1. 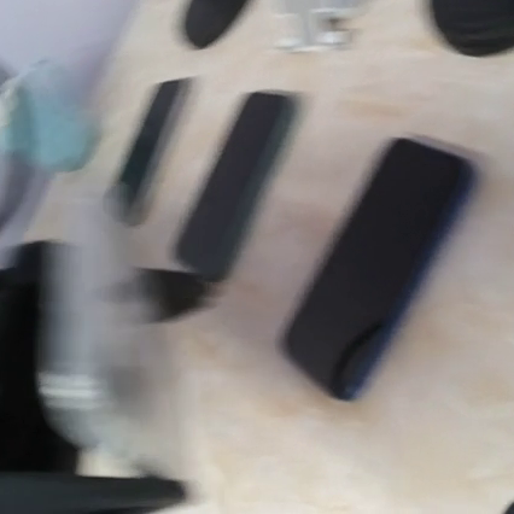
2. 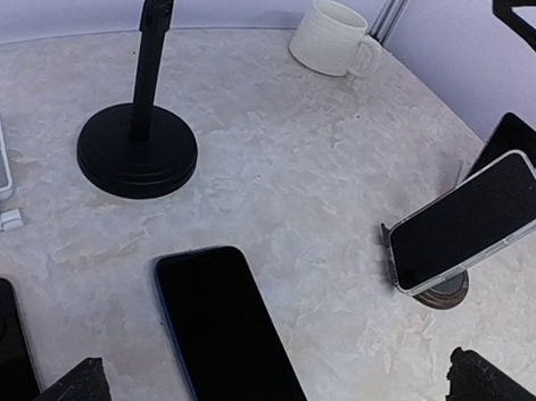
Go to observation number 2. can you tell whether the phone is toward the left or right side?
right
